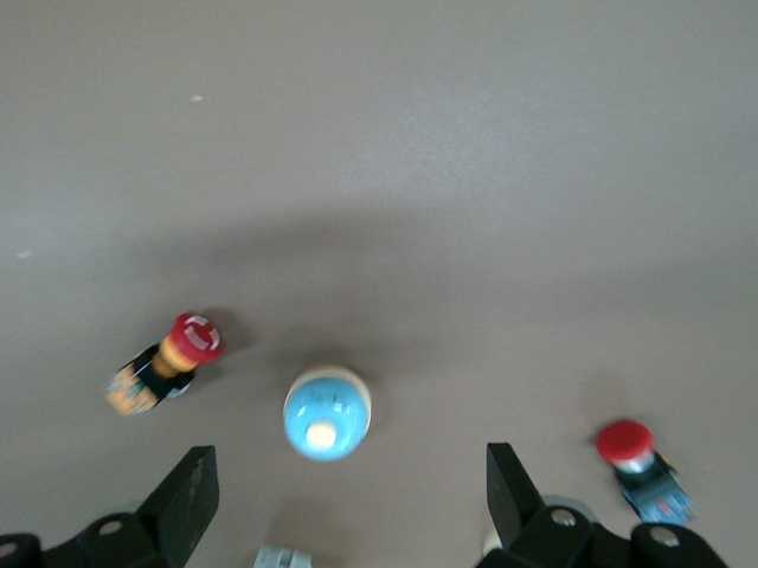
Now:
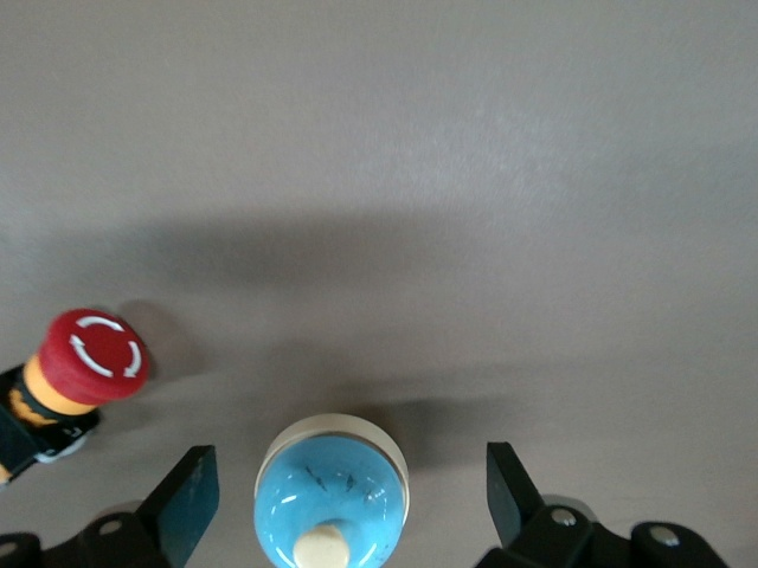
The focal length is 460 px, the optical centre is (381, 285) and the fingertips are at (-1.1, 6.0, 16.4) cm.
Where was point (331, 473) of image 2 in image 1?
[325, 397]
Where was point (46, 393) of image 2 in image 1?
[172, 359]
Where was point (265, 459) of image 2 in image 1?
[288, 394]
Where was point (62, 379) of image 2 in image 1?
[179, 351]
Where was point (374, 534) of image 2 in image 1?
[349, 427]
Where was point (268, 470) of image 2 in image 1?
[290, 399]
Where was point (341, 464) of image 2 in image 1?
[330, 392]
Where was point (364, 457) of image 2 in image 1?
[344, 388]
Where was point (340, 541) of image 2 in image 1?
[330, 429]
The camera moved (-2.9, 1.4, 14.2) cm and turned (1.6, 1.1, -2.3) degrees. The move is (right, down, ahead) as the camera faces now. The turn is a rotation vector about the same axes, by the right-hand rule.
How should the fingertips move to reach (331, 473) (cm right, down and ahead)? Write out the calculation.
In image 1: (325, 397)
Lens distortion: small
Without the rotation = (325, 397) rotated by (-1.6, -1.1, 2.3) degrees = (311, 408)
Shift in y = 408 − 473 = -65 px
Pixels from centre = 408 − 285 = 123 px
Depth = (focal length × move down − pixels from centre × move ahead) / shift = (460 × 1.4 − 123 × 14.2) / (-65) = (644 − 1746.6) / (-65) = -1102.6 / (-65) = 17.0 cm
Right of the camera = (x − centre x) × depth / focal length = (331 − 381) × 17.0 / 460 = -1.8 cm
Down from the camera = (y − centre y) × depth / focal length = (473 − 285) × 17.0 / 460 = 6.9 cm
From the fingertips = (right, down, depth) − fingertips = (-1.8, 6.9, 17.0) − (-1.1, 6.0, 16.4) = (-0.7, 0.9, 0.6) cm
Between the fingers? maybe
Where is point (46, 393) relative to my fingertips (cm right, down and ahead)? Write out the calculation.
In image 1: (172, 359)
Lens distortion: small
Without the rotation = (172, 359) rotated by (-1.6, -1.1, 2.3) degrees = (157, 364)
Shift in x = 157 − 46 = 111 px
Pixels from centre = 157 − 381 = -224 px
Depth = (focal length × move right − pixels from centre × move ahead) / shift = (460 × (-2.9) − (-224) × 14.2) / 111 = (-1334 − (-3180.8)) / 111 = 1846.8 / 111 = 16.6 cm
Right of the camera ≈ -12.2 cm
Down from the camera ≈ 4.0 cm
From the fingertips = (right, down, depth) − fingertips = (-12.2, 4.0, 16.6) − (-1.1, 6.0, 16.4) = (-11.1, -2.0, 0.2) cm
Between the fingers? no
